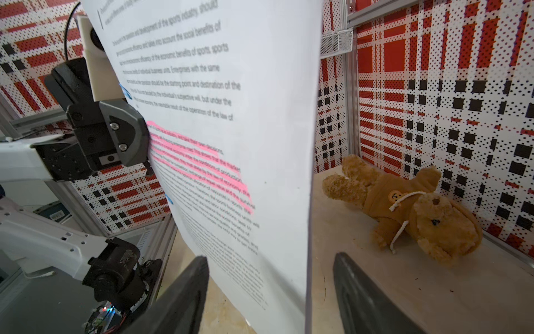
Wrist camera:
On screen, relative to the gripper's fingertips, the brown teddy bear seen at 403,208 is higher.
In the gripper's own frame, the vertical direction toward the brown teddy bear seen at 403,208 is down.
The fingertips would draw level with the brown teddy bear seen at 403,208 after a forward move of 26.4 cm.
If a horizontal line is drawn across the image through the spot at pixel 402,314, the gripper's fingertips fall above it.
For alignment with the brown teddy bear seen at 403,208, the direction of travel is right.
